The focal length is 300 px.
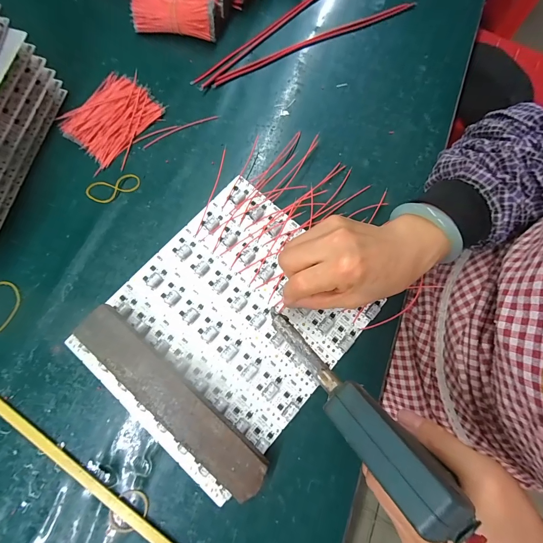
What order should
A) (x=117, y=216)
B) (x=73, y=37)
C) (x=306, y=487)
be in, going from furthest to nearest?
(x=73, y=37) > (x=117, y=216) > (x=306, y=487)

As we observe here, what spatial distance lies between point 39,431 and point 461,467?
335 mm

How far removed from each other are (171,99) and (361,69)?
23.6 cm

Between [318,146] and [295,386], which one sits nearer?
[295,386]

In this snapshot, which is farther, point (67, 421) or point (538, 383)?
point (67, 421)

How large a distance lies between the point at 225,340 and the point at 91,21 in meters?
0.448

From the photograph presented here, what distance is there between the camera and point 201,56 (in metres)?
0.370

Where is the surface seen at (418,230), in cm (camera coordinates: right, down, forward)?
(12.4, -3.4, 25.1)

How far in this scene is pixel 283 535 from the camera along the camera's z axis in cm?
25.2

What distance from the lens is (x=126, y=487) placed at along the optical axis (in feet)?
0.835

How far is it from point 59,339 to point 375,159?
0.377m

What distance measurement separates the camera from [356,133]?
34.8 cm

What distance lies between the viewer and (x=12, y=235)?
0.306 m

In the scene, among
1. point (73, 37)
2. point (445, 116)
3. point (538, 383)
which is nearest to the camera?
point (538, 383)

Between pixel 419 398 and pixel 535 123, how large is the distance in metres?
0.291

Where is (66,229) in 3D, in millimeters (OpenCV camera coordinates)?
(-213, -43, 308)

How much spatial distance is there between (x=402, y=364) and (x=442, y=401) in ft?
0.178

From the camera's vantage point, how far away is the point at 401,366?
338 millimetres

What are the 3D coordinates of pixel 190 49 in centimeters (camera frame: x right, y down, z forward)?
(-10.2, -27.9, 37.4)

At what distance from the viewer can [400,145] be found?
345 millimetres

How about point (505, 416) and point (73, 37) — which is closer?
point (505, 416)

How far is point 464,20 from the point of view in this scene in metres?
0.392

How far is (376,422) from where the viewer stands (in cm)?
17.4
